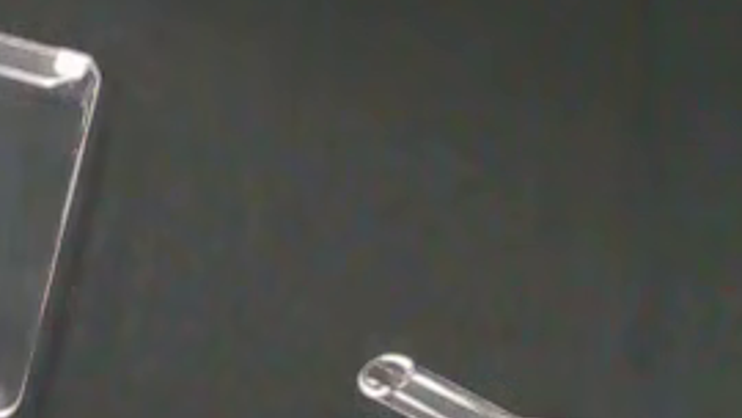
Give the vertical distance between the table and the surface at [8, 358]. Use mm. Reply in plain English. Its height is 0 millimetres.
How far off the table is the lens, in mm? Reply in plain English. It's 347 millimetres up.
